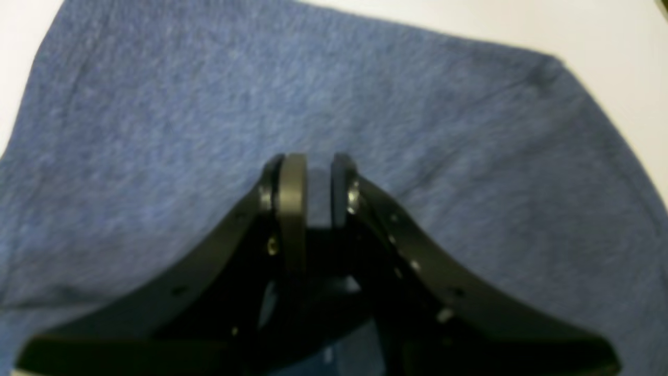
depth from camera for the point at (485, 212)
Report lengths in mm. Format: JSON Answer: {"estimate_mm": 139}
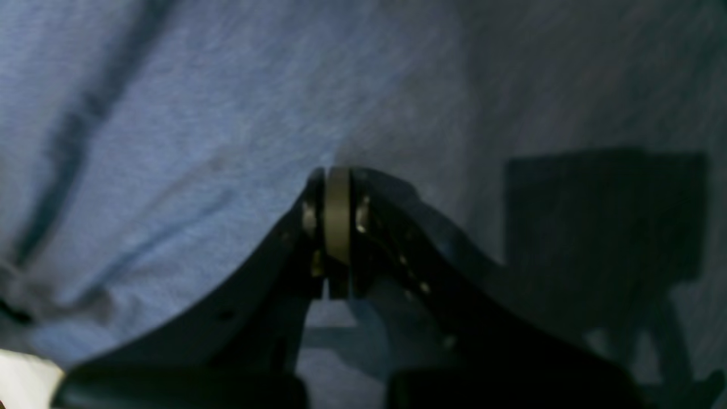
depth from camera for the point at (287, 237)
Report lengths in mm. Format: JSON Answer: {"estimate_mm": 81}
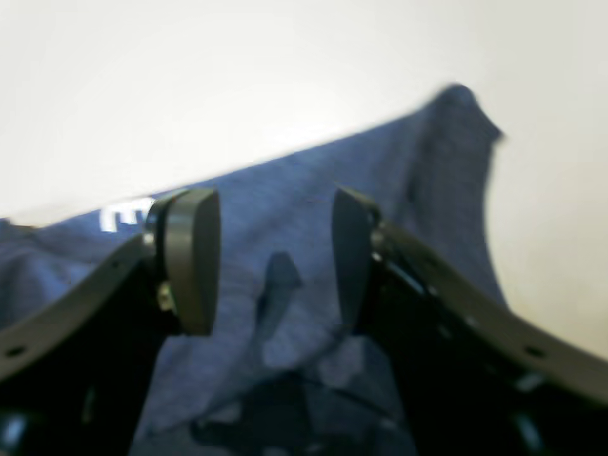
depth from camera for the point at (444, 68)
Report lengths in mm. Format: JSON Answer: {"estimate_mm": 188}
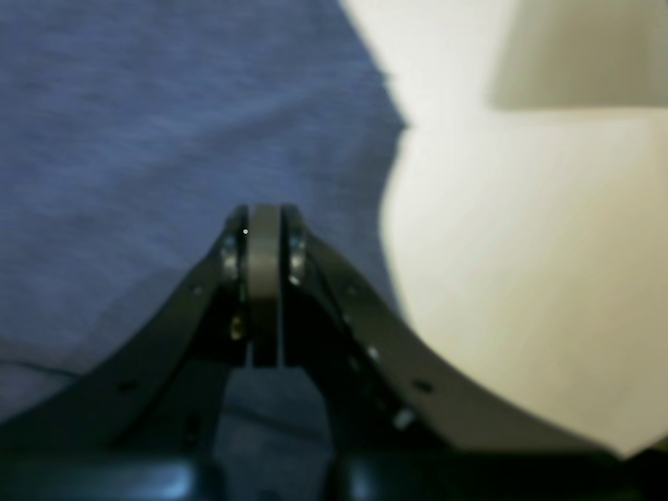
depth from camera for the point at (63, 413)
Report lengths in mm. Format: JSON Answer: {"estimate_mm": 48}
